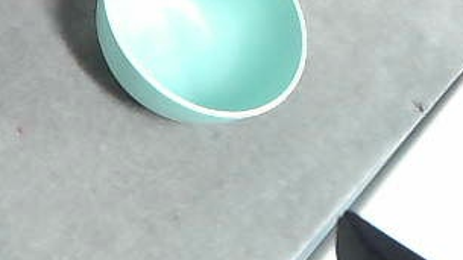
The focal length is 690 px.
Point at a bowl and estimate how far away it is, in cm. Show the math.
Position in the image: (201, 15)
Opposite edges: (94, 19), (304, 19)
Size in the image = 304 − 94 = 210 px
Physical size ≈ 12.0 cm
Distance from the camera = focal length × physical size / size in the image = 690 × 12.0 / 210 = 39.4 cm
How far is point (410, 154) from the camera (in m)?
0.451
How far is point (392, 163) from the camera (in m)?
0.445
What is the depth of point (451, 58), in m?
0.508
